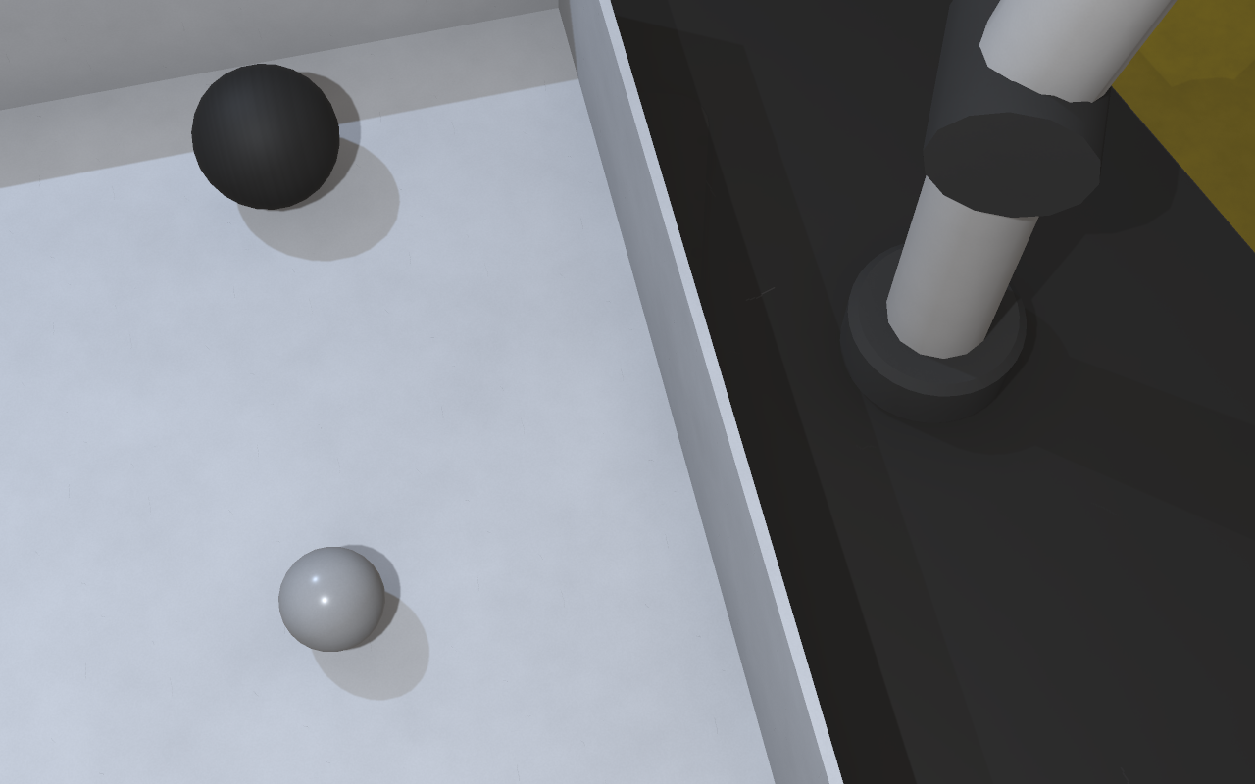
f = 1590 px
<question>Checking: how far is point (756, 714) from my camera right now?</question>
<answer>About 651 millimeters</answer>
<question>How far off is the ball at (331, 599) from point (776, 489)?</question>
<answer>About 199 millimeters</answer>
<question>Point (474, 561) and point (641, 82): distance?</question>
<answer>About 265 millimeters</answer>
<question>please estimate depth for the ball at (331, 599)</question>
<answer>About 629 millimeters</answer>
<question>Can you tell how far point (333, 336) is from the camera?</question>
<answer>About 728 millimeters</answer>
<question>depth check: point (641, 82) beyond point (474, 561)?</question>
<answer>Yes</answer>
